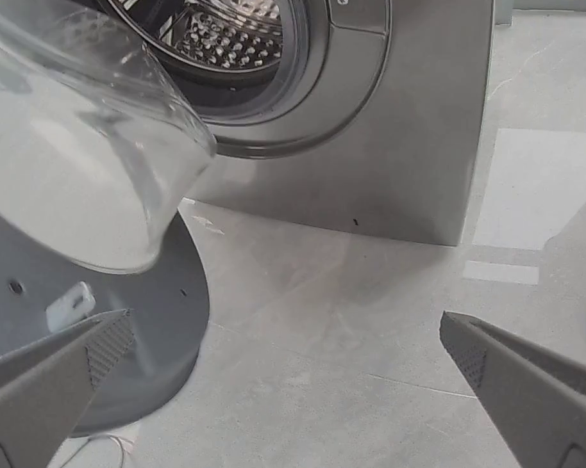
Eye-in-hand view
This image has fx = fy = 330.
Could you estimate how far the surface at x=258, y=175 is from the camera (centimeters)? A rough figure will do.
Roughly 51 centimeters from the viewpoint.

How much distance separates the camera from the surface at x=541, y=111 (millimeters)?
It's about 569 millimeters away.

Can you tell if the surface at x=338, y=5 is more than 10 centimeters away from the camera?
yep

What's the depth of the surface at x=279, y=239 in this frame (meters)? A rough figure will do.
0.66 meters.

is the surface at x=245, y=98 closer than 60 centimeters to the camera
yep

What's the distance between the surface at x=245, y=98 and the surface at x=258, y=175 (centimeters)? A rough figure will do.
Around 16 centimeters.

